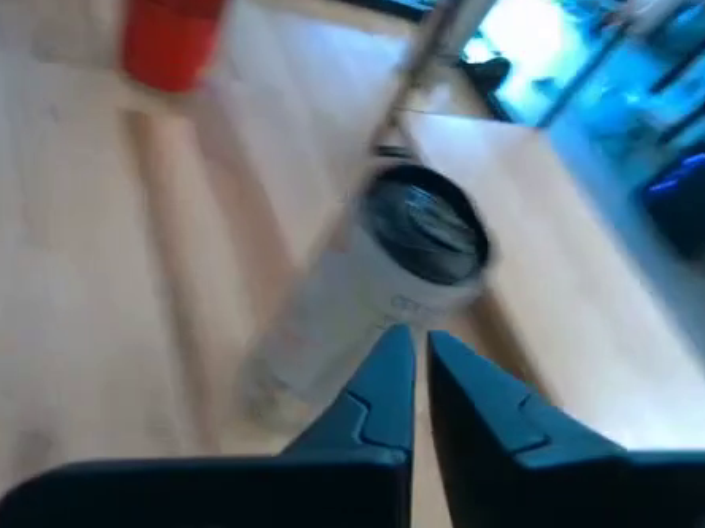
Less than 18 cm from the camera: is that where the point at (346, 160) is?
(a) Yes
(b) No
(b)
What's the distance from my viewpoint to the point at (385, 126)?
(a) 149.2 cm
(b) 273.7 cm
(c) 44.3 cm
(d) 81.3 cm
(c)
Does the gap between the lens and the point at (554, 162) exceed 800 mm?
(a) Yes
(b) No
(b)
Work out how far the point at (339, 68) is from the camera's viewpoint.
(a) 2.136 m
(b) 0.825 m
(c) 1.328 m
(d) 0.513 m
(d)
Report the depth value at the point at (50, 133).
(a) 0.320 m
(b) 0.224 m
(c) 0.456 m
(a)
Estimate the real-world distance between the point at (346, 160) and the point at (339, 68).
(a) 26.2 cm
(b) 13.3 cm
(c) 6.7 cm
(b)
